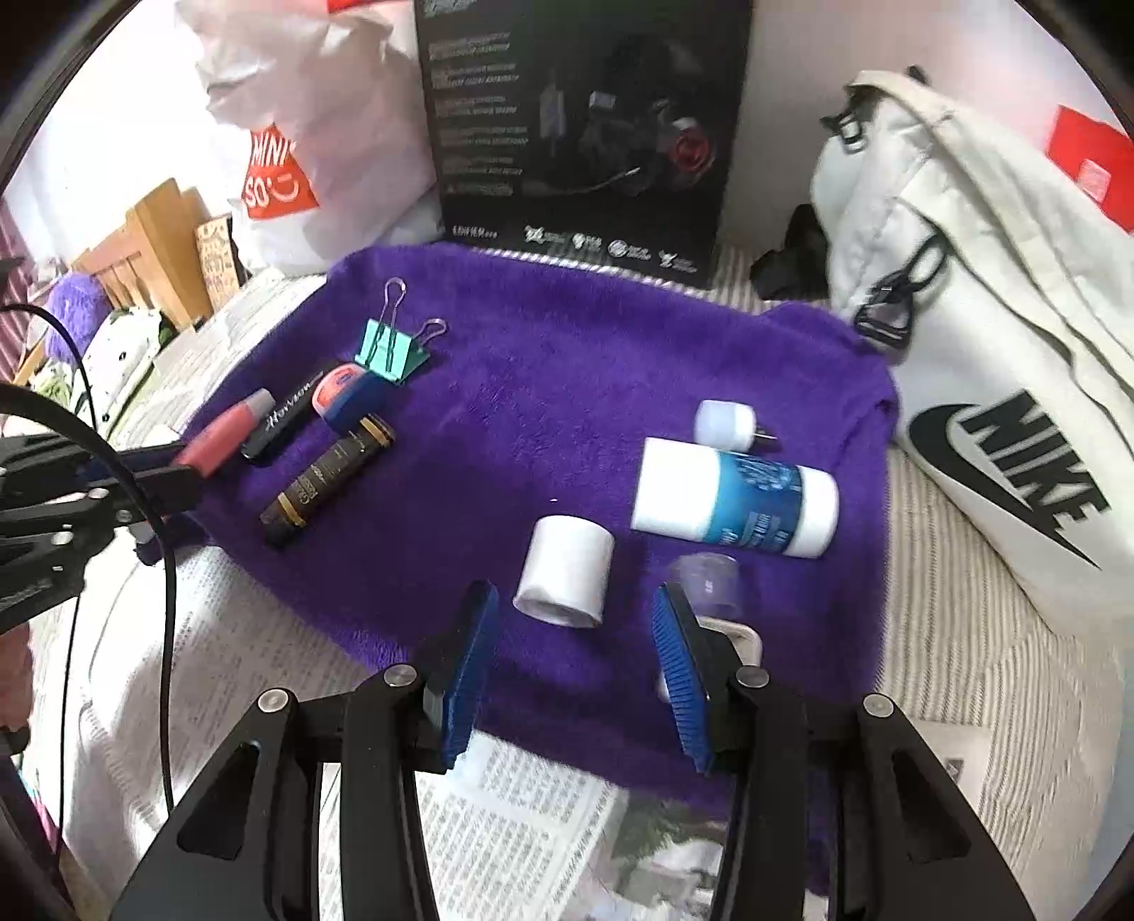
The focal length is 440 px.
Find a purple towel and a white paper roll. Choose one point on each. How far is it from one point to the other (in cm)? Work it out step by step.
Purple towel: at (529, 414), depth ≈ 20.6 cm
White paper roll: at (565, 577), depth ≈ 13.7 cm
Offset across the image ≈ 6.5 cm
Depth offset = 20.6 - 13.7 = 6.9 cm
Straight-line distance = √(offset across the image² + depth offset²) = √(6.5² + 6.9²) = 9.5 cm
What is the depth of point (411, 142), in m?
0.23
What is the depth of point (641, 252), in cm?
26.5
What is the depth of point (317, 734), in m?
0.06
